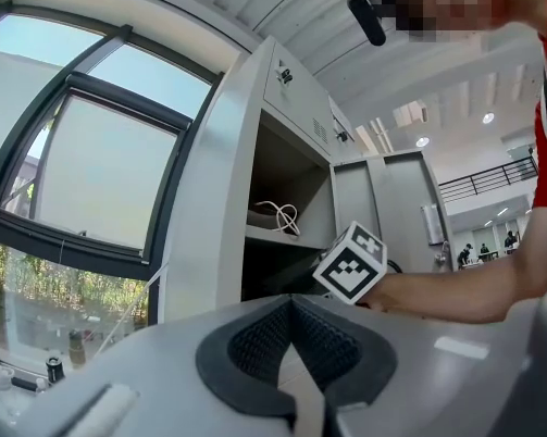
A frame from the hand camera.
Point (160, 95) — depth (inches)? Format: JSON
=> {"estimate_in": 32.8}
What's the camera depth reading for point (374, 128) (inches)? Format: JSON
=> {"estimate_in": 157.5}
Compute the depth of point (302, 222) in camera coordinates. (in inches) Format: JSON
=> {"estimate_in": 18.5}
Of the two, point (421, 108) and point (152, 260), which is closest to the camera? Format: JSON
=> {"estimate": "point (152, 260)"}
